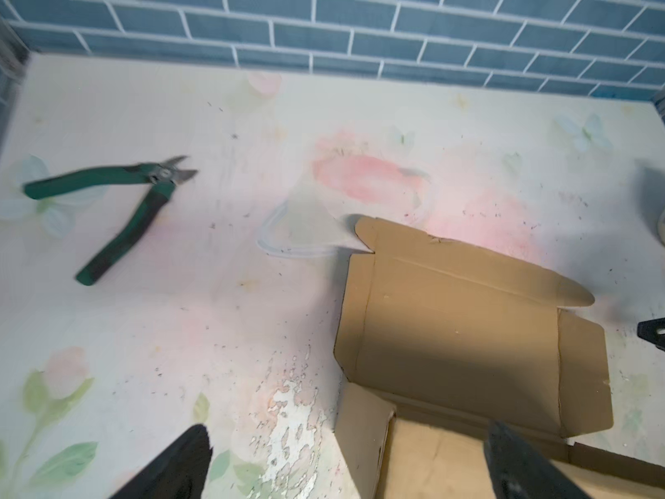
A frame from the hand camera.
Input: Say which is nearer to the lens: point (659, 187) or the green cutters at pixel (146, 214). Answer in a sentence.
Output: Measured from the camera, the closer of point (659, 187) and the green cutters at pixel (146, 214) is the green cutters at pixel (146, 214).
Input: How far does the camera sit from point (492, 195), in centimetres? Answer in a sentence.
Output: Measured from the camera, point (492, 195) is 44.3cm away.
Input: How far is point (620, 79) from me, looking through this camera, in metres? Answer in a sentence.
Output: Along the camera's viewing axis, point (620, 79) is 0.581m out.
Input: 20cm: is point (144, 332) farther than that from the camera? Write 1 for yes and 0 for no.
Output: 1
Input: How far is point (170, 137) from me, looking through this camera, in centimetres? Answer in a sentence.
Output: In this image, the depth of point (170, 137) is roughly 40.9cm.
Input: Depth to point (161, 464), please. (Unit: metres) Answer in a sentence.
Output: Along the camera's viewing axis, point (161, 464) is 0.073m out.
